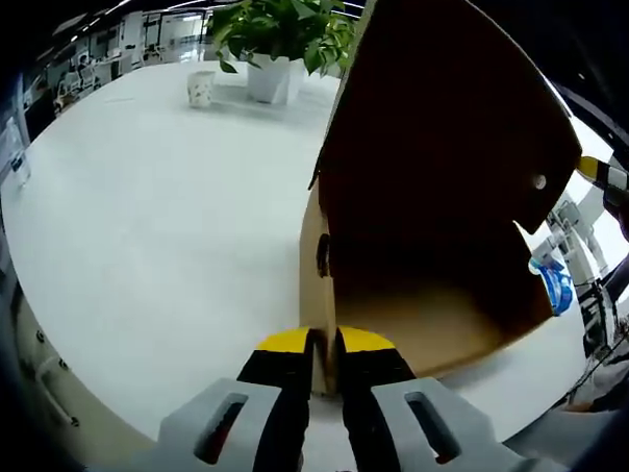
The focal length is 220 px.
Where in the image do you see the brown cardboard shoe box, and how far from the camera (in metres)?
[433, 213], 0.194 metres

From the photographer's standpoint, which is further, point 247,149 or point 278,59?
point 278,59

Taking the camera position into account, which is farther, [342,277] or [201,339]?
[342,277]

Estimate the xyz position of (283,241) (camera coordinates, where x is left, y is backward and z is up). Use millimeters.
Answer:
(32, -229, -5)

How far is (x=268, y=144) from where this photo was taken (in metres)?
0.34

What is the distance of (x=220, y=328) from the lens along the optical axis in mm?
161

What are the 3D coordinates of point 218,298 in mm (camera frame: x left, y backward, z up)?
(86, -177, -55)

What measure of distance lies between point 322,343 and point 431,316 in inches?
5.23

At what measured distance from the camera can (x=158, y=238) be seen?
194 millimetres

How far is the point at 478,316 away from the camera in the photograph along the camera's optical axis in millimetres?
183

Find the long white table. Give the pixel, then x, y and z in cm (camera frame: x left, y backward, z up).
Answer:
(142, 223), at (20.2, -19.8, 1.3)

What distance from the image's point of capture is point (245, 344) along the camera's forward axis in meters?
0.16

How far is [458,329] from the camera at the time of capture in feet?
0.57

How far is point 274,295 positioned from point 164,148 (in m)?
0.31

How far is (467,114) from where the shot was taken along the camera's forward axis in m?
0.11

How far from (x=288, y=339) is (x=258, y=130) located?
367 millimetres

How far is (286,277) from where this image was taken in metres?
0.20

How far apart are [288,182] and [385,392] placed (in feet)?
0.88

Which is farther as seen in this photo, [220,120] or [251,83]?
[251,83]
